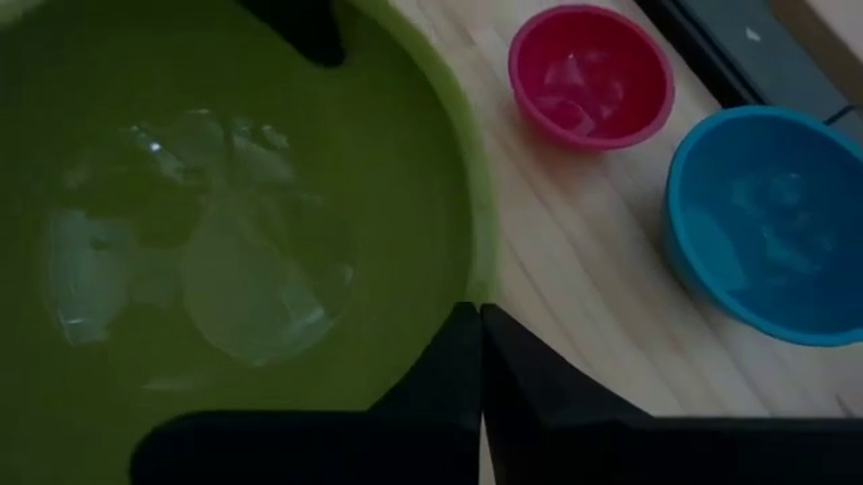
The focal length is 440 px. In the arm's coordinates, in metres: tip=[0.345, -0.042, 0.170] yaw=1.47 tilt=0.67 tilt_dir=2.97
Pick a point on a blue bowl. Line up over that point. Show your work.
Blue bowl: at (765, 175)
Spot straight below the gripper: (433, 359)
Gap right in the picture ≈ 0.236 m
Gap up in the picture ≈ 0.126 m
Picture right, in the arm's axes = (cos(yaw), sin(yaw)) = (cos(1.47), sin(1.47)) = (0.101, 0.995)
Picture up, in the arm's axes = (-sin(yaw), cos(yaw)) = (-0.995, 0.101)
Move = gap right · picture right + gap up · picture up = 0.236 · (0.101, 0.995) + 0.126 · (-0.995, 0.101) = (-0.102, 0.248) m
New position = tip + move = (0.345, -0.042) + (-0.102, 0.248) = (0.243, 0.206) m
Length of the move = √((-0.102)² + 0.248²) = 0.268 m
Lined up to begin with (within 0.02 m)? 0.268 ≥ 0.02, so no
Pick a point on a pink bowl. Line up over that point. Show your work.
Pink bowl: at (591, 78)
Spot straight below the gripper: (433, 359)
Gap right in the picture ≈ 0.121 m
Gap up in the picture ≈ 0.211 m
Picture right, in the arm's axes = (cos(yaw), sin(yaw)) = (cos(1.47), sin(1.47)) = (0.101, 0.995)
Picture up, in the arm's axes = (-sin(yaw), cos(yaw)) = (-0.995, 0.101)
Move = gap right · picture right + gap up · picture up = 0.121 · (0.101, 0.995) + 0.211 · (-0.995, 0.101) = (-0.198, 0.142) m
New position = tip + move = (0.345, -0.042) + (-0.198, 0.142) = (0.147, 0.100) m
Length of the move = √((-0.198)² + 0.142²) = 0.244 m
Lined up to begin with (within 0.02 m)? 0.244 ≥ 0.02, so no
